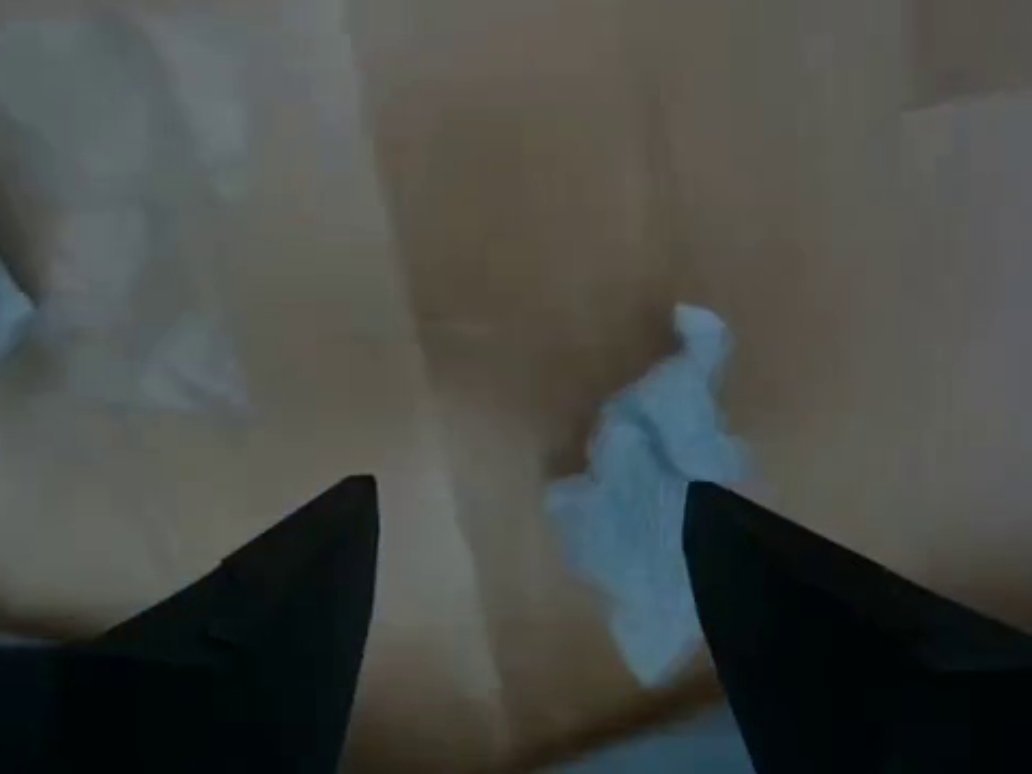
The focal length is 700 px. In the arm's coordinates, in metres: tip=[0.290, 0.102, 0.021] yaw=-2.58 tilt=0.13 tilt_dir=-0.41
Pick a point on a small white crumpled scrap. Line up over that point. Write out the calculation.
Small white crumpled scrap: at (648, 506)
Spot straight below the gripper: (524, 455)
Offset right in the picture ≈ 0.022 m
Offset up in the picture ≈ -0.007 m
Picture right, in the arm's axes = (cos(yaw), sin(yaw)) = (cos(-2.58), sin(-2.58)) = (-0.846, -0.533)
Picture up, in the arm's axes = (-sin(yaw), cos(yaw)) = (0.533, -0.846)
Move = offset right × picture right + offset up × picture up = 0.022 × (-0.846, -0.533) + (-0.007) × (0.533, -0.846) = (-0.022, -0.006) m
Goal = tip + move = (0.290, 0.102) + (-0.022, -0.006) = (0.268, 0.096) m
Length of the move = √((-0.022)² + (-0.006)²) = 0.023 m
Lined up to begin with (within 0.02 m)? 0.023 ≥ 0.02, so no
